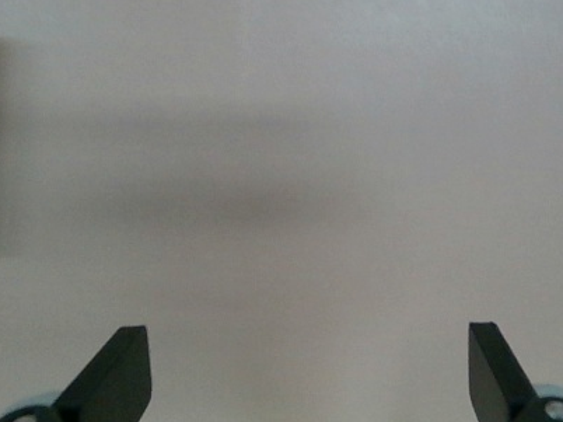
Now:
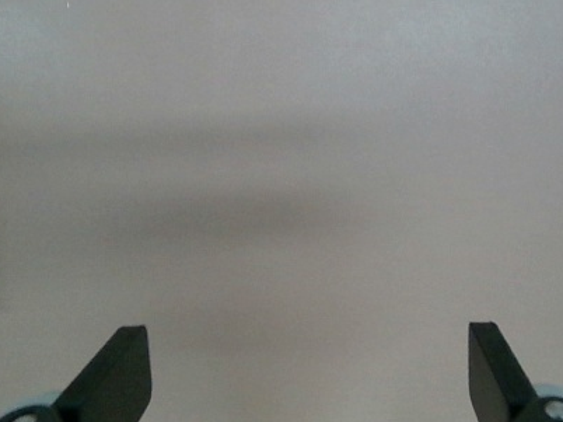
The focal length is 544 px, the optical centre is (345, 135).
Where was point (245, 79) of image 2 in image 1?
[273, 31]
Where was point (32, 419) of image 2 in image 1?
on the gripper
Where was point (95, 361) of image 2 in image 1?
on the gripper
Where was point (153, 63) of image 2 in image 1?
[179, 10]
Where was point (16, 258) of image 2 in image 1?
[28, 202]
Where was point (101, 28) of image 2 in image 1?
out of view
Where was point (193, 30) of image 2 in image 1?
out of view
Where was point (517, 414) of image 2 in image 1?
on the gripper
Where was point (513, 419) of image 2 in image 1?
on the gripper
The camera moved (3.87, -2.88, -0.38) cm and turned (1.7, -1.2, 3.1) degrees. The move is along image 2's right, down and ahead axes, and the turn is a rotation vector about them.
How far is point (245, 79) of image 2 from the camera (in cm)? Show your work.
Same point in image 1: (273, 31)
Lens distortion: small
With the camera's turn undone = (273, 31) rotated by (-1.7, 1.2, -3.1) degrees = (280, 52)
Disparity in x = 280 - 245 = 35 px
Pixels from centre = 280 - 345 = -65 px
Depth = (focal length * move right - pixels from centre * move ahead) / disparity = (544 * 3.87 - (-65) * (-0.38)) / 35 = (2105.28 - 24.7) / 35 = 2080.58 / 35 = 59.4 cm
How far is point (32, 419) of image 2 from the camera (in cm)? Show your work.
Same point in image 1: it moves with the camera, so can't triangulate
Depth by eye: about 10.4 cm
